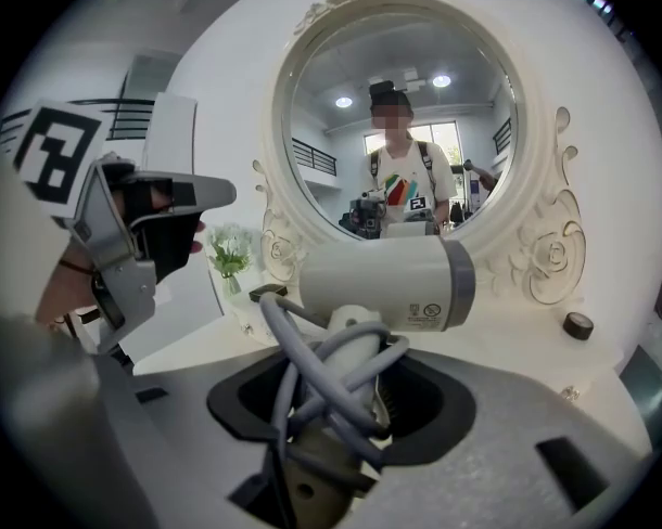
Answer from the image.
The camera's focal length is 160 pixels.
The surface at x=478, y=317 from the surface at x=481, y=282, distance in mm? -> 56 millimetres.
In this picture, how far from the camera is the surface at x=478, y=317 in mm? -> 186 millimetres.
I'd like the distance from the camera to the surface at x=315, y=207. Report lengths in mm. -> 335 millimetres.
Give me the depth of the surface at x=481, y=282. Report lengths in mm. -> 201 millimetres.
